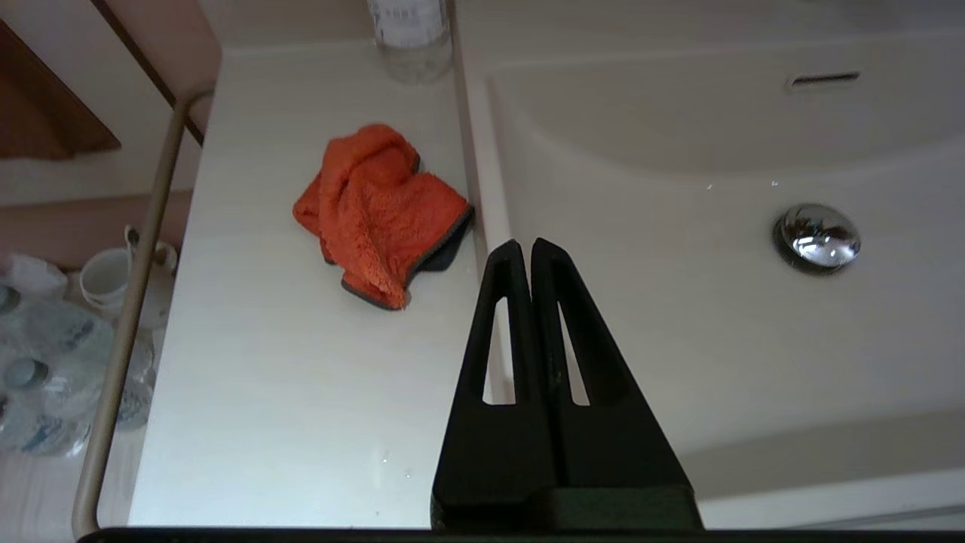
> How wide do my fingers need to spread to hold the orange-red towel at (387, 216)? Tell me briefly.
The orange-red towel at (387, 216) has a width of 0.102 metres.
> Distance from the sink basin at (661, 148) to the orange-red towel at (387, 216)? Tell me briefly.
The orange-red towel at (387, 216) and the sink basin at (661, 148) are 0.269 metres apart.
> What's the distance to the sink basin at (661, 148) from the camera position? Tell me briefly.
The estimated depth of the sink basin at (661, 148) from the camera is 0.451 metres.
